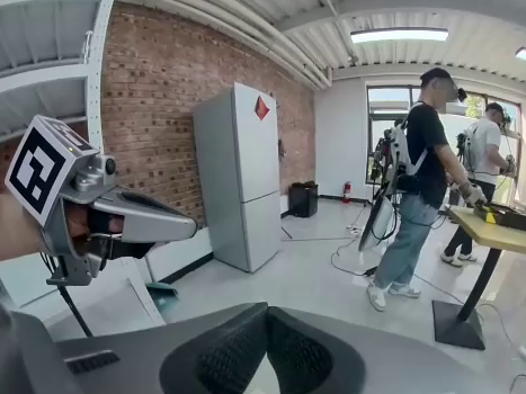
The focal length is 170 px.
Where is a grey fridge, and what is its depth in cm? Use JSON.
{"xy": [242, 172], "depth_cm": 114.1}
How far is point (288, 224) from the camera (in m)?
2.534
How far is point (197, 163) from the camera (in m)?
1.377
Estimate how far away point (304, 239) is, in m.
2.054
